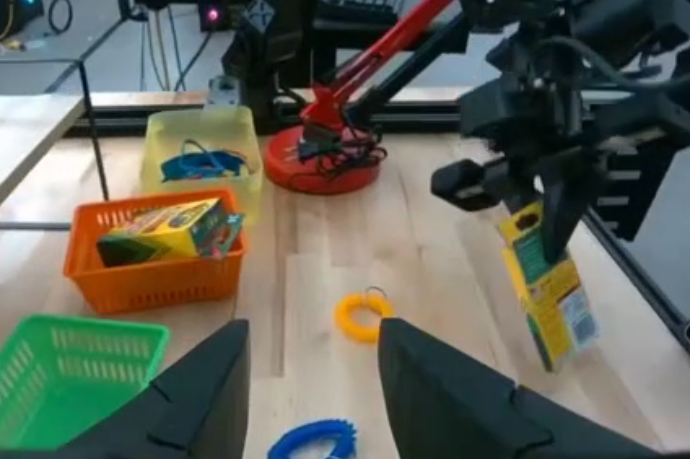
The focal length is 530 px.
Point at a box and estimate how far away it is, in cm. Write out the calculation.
Location: (173, 231)
Opposite edges: (96, 245), (221, 225)
Apparent size = sqrt((221 - 96)**2 + (245 - 225)**2) = 127 px
Actual size ~ 10.9 cm
Depth = focal length * actual size / apparent size = 530 * 10.9 / 127 = 45.5 cm
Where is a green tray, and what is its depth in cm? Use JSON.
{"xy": [75, 363], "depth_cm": 39.5}
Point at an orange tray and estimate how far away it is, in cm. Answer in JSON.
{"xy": [155, 284], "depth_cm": 45.0}
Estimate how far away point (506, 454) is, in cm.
6.1
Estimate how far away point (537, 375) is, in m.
0.401
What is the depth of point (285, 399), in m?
0.389
